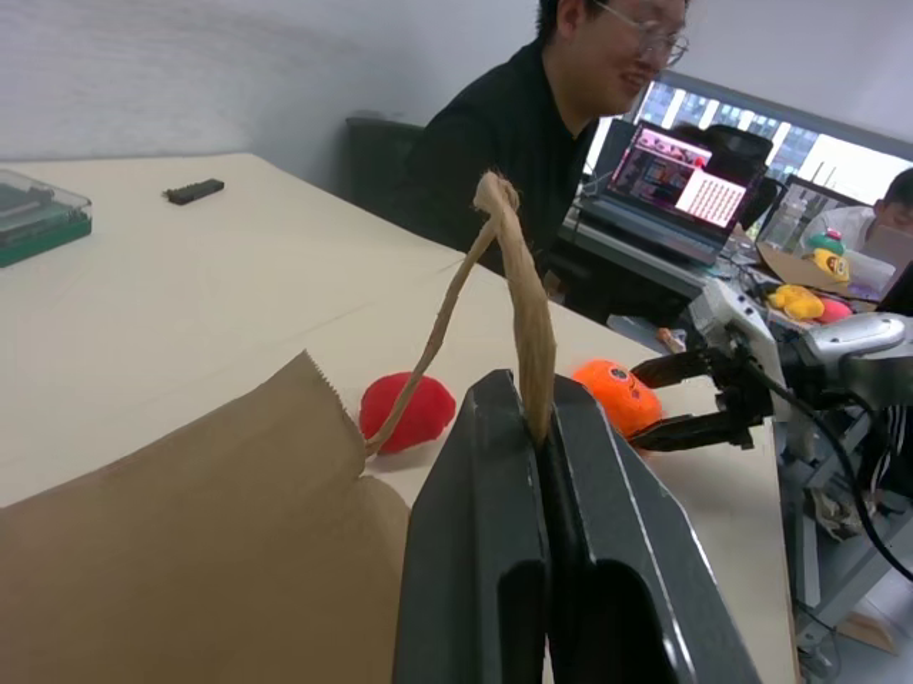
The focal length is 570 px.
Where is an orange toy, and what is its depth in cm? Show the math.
Position in the image: (632, 406)
Opposite edges: (593, 361), (647, 427)
Apparent size = sqrt((647 - 593)^2 + (427 - 361)^2) = 85 px
Physical size: about 6.9 cm
Depth = focal length * physical size / apparent size = 570 * 6.9 / 85 = 46.3 cm
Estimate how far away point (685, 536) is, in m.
0.061
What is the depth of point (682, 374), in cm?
46.0
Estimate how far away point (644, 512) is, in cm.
6.2
